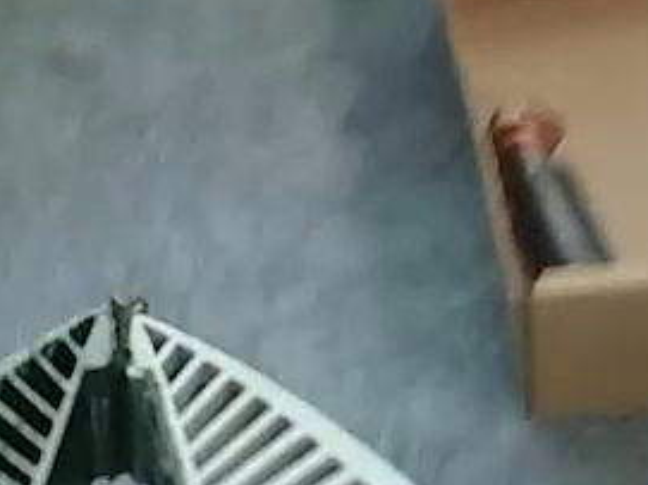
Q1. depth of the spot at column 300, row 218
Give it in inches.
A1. 12.1

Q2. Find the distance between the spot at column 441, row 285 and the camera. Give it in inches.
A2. 11.2

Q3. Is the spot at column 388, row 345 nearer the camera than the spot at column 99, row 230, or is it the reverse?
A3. spot at column 388, row 345

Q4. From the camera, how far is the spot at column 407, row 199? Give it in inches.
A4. 12.0

